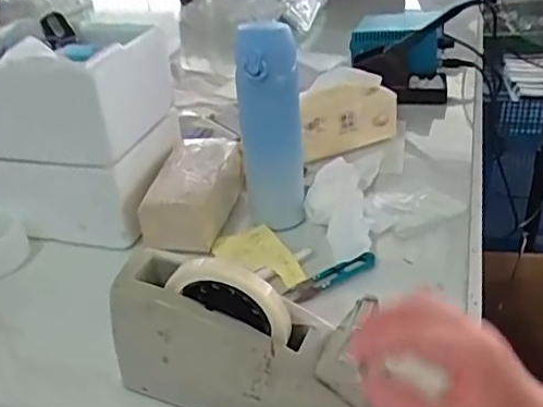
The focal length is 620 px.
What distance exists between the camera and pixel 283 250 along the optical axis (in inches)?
25.13

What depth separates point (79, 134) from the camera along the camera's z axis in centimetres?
62.2

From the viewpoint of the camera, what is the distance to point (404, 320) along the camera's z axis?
35.7 cm

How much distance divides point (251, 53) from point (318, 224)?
208mm

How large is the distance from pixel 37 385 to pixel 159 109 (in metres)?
0.33

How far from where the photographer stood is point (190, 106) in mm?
1009

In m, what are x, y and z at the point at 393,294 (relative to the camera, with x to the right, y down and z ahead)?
(0.119, 0.089, 0.602)

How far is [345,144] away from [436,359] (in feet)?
1.66

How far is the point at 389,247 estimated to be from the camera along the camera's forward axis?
2.128ft

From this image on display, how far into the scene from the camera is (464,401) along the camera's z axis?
33.6 cm

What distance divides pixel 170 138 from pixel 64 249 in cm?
17.4

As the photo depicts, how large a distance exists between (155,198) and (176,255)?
0.213 feet

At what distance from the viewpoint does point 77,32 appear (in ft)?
2.36

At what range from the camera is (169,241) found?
66.9 cm

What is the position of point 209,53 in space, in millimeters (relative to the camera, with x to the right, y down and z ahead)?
(-134, -324, 1357)

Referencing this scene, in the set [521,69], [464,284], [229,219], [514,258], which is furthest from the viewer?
[521,69]

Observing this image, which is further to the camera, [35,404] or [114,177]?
[114,177]

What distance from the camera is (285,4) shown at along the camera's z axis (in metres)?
1.29

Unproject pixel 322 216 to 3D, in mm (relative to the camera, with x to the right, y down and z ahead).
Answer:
(56, 14, 680)

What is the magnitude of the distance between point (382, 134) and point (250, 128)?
0.25 meters

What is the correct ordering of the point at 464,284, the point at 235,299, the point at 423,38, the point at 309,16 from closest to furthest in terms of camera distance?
the point at 235,299 < the point at 464,284 < the point at 423,38 < the point at 309,16

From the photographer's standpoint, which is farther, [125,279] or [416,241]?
[416,241]

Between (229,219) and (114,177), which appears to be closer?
(114,177)
